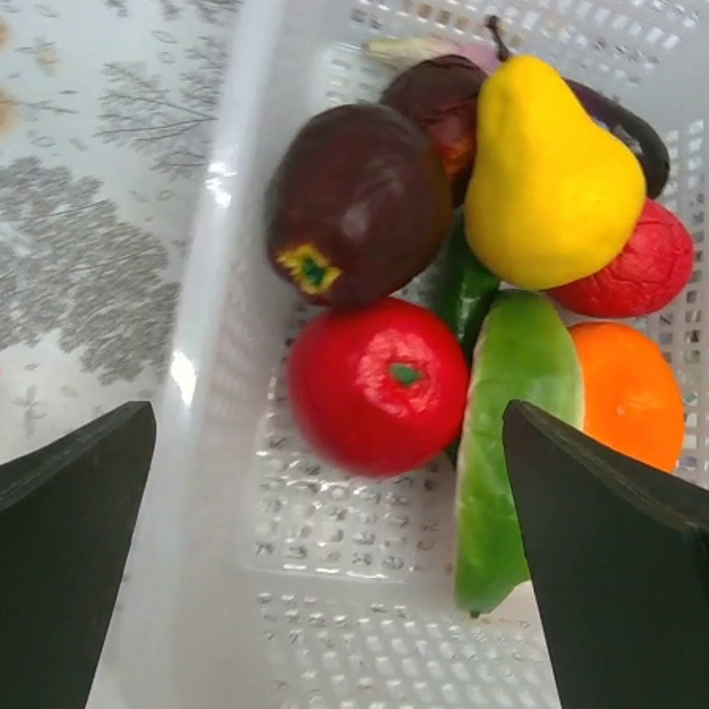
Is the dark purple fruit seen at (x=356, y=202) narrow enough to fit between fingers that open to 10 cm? Yes.
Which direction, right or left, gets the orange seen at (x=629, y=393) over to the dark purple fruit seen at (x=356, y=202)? Left.
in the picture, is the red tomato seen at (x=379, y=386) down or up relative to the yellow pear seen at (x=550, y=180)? Down.
